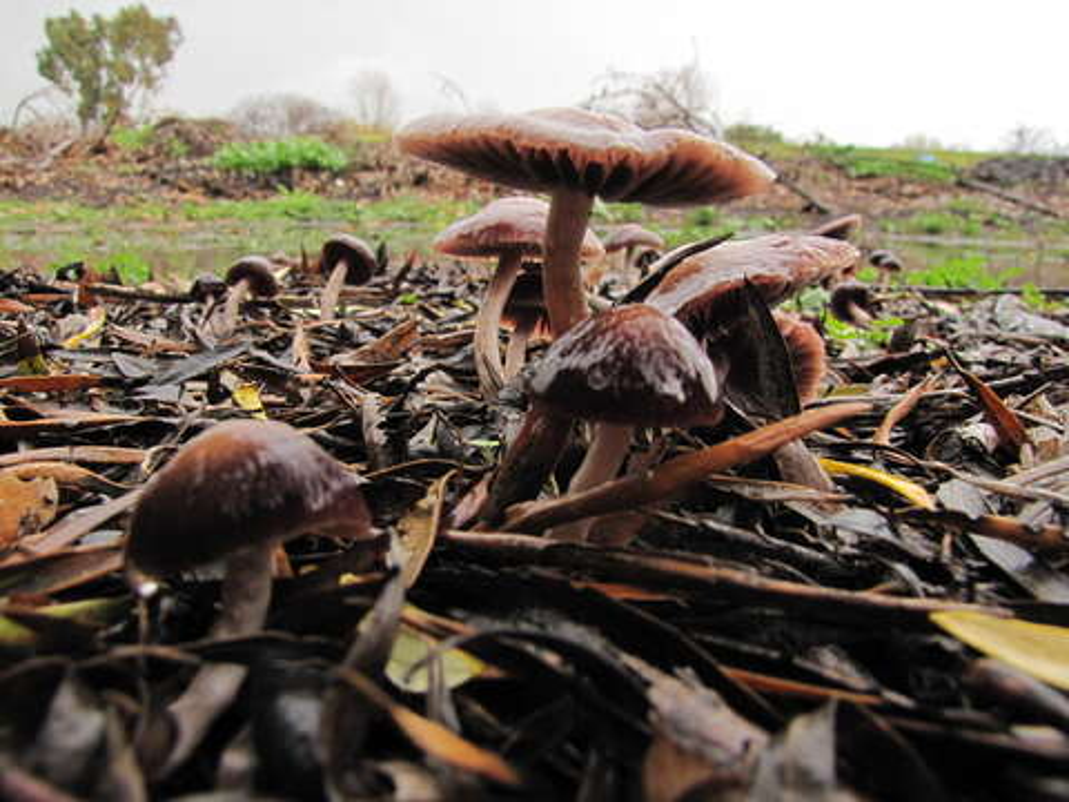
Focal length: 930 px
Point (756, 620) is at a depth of 142 millimetres.
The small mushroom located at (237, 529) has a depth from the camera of 125 millimetres.
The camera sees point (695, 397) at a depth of 145 millimetres.
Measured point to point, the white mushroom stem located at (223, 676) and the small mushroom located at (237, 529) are 20 millimetres apart.
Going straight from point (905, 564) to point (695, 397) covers 48 millimetres.
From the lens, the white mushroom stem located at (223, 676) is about 126 millimetres away.
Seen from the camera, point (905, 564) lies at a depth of 157 millimetres.
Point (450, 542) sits 154 millimetres from the camera.
